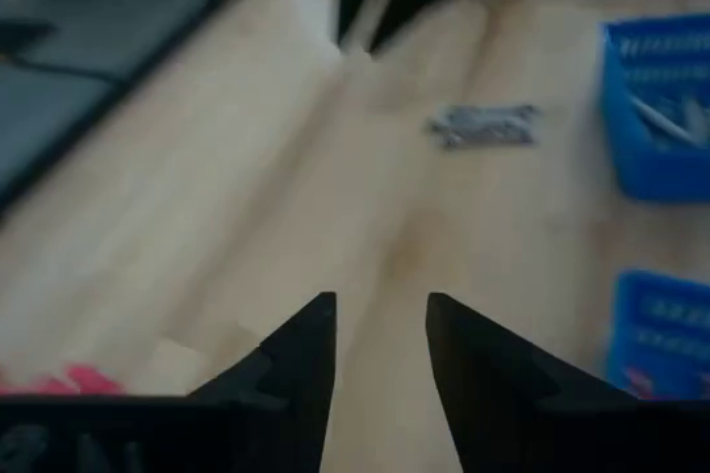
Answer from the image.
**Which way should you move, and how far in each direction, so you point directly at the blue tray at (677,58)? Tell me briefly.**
Roughly 25.8 cm to the right and 7.8 cm up.

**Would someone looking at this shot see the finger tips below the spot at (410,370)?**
No.

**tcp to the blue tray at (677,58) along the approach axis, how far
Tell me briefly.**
Around 27.6 cm to go.

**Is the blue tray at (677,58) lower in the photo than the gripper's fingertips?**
No.

